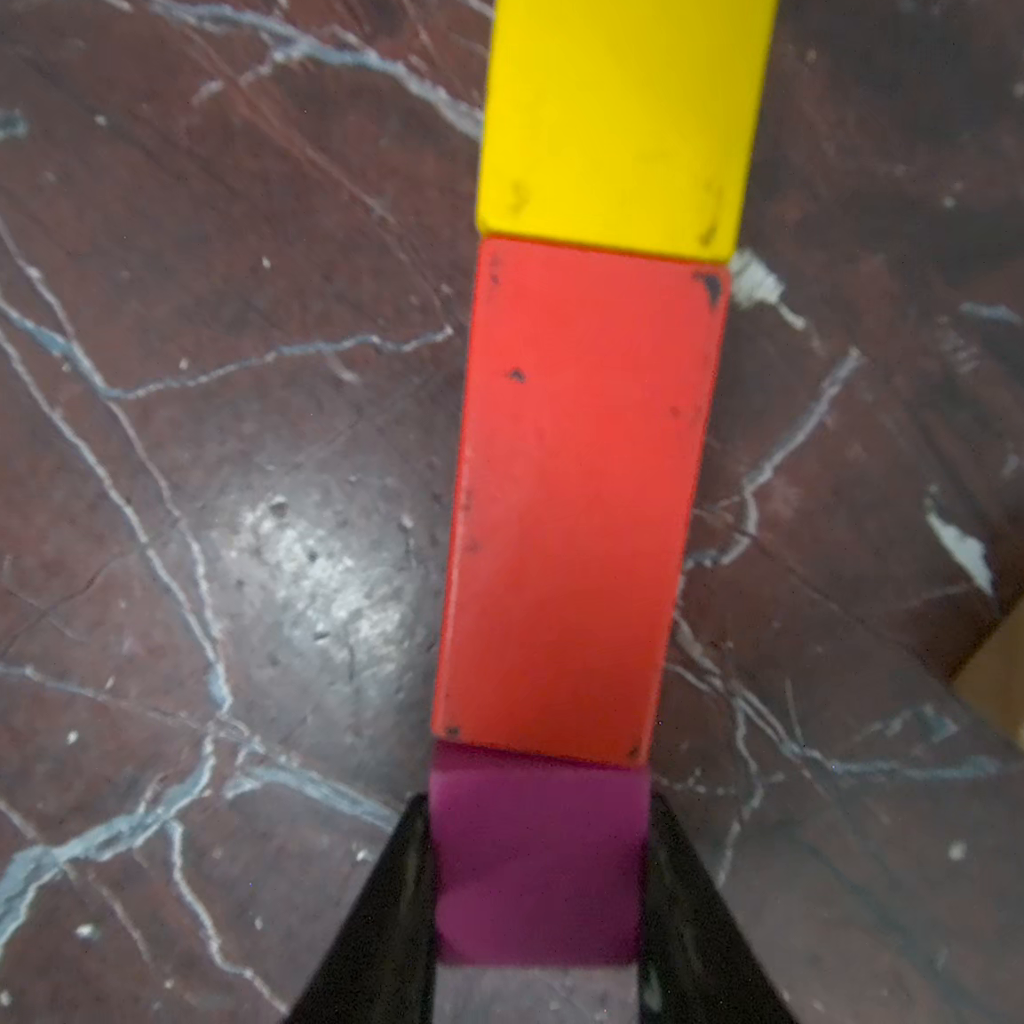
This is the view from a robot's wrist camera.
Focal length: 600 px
- how long is the small painted red block seen at (597,329)
(A) 9 centimeters (B) 6 centimeters (C) 4 centimeters (D) 3 centimeters
- B
- How wide must the gripper open to fit around the small painted red block seen at (597,329)? Roughly is fine.
- 3 centimeters.
- depth from camera for the magenta cube
(A) 5 centimeters (B) 8 centimeters (C) 3 centimeters (D) 14 centimeters
- B
